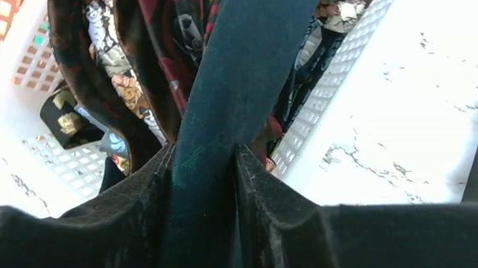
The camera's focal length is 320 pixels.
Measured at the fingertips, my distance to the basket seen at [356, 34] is 16 centimeters.
